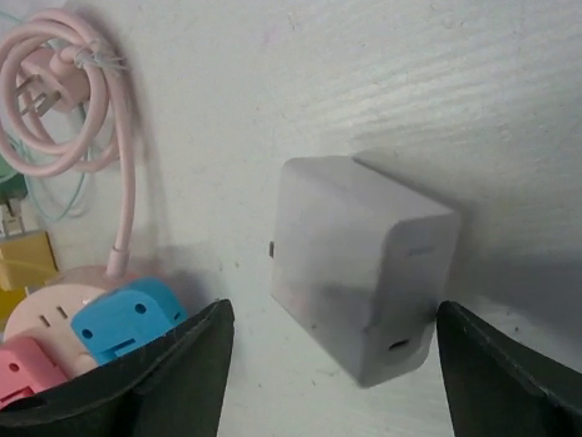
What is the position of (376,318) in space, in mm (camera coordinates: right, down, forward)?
(23, 26, 128)

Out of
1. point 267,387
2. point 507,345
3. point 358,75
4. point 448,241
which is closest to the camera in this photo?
point 507,345

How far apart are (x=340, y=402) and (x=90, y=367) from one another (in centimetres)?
15.4

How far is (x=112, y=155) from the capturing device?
29.4 cm

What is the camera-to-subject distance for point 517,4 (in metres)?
0.123

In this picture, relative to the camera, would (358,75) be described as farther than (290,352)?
No

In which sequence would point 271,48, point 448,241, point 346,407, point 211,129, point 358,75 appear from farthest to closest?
1. point 211,129
2. point 346,407
3. point 271,48
4. point 358,75
5. point 448,241

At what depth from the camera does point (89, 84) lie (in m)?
0.295

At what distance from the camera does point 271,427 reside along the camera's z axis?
26.3 centimetres

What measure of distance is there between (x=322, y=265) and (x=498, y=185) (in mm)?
56

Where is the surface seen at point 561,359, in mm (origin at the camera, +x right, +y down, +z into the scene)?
(79, 41, 135)

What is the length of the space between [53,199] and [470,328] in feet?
1.249

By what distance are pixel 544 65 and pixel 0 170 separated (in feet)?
1.429

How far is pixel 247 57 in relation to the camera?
0.203 metres

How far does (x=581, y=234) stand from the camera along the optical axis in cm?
12.4

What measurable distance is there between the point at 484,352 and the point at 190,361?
0.206 feet

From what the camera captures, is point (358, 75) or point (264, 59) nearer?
point (358, 75)

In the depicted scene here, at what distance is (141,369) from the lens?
3.66 inches

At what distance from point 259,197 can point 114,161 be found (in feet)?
0.435

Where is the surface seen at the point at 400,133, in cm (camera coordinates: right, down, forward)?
(3.5, -2.7, 15.8)

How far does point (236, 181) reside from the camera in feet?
0.750

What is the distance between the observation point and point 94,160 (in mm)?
302

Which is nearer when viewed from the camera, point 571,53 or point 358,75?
point 571,53
